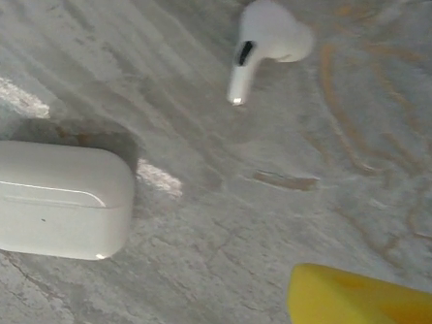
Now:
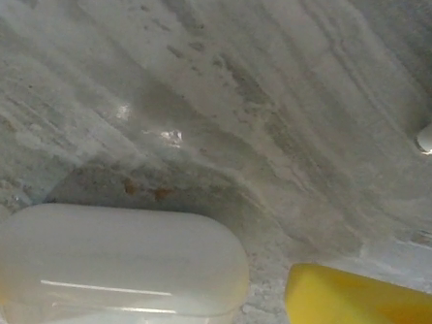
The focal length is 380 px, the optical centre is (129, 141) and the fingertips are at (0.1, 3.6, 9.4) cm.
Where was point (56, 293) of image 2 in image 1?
[4, 189]
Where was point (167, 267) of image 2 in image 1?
[75, 173]
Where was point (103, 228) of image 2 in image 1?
[38, 151]
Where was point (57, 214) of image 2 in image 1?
[10, 145]
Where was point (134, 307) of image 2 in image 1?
[53, 199]
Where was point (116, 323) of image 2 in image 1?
[44, 215]
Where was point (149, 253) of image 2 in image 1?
[65, 165]
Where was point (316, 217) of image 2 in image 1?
[185, 158]
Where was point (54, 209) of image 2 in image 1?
[9, 143]
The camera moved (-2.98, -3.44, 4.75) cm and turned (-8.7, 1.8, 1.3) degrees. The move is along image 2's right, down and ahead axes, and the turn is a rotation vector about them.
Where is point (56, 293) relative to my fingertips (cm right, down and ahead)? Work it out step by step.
Same point in image 1: (4, 189)
Lens distortion: small
With the camera's turn undone = (4, 189) rotated by (8.7, -1.8, -1.3) degrees = (-8, 134)
Parallax in y = 134 − 293 = -159 px
Pixels from centre = 134 − 141 = -7 px
Depth = (focal length × move down − pixels from centre × move ahead) / parallax = (380 × (-3.44) − (-7) × 4.75) / (-159) = (-1307.2 − (-33.25)) / (-159) = -1273.95 / (-159) = 8.0 cm
Right of the camera = (x − centre x) × depth / focal length = (56 − 129) × 8.0 / 380 = -1.5 cm
Down from the camera = (y − centre y) × depth / focal length = (293 − 141) × 8.0 / 380 = 3.2 cm
From the fingertips = (right, down, depth) − fingertips = (-1.5, 3.2, 8.0) − (0.1, 3.6, 9.4) = (-1.6, -0.4, -1.4) cm
Between the fingers? yes
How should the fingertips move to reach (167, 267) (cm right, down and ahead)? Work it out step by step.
Same point in image 1: (75, 173)
Lens distortion: small
With the camera's turn undone = (75, 173) rotated by (8.7, -1.8, -1.3) degrees = (63, 117)
Parallax in y = 117 − 267 = -150 px
Pixels from centre = 117 − 141 = -24 px
Depth = (focal length × move down − pixels from centre × move ahead) / parallax = (380 × (-3.44) − (-24) × 4.75) / (-150) = (-1307.2 − (-114)) / (-150) = -1193.2 / (-150) = 8.0 cm
Right of the camera = (x − centre x) × depth / focal length = (167 − 129) × 8.0 / 380 = 0.8 cm
Down from the camera = (y − centre y) × depth / focal length = (267 − 141) × 8.0 / 380 = 2.7 cm
From the fingertips = (right, down, depth) − fingertips = (0.8, 2.7, 8.0) − (0.1, 3.6, 9.4) = (0.7, -0.9, -1.4) cm
Between the fingers? maybe
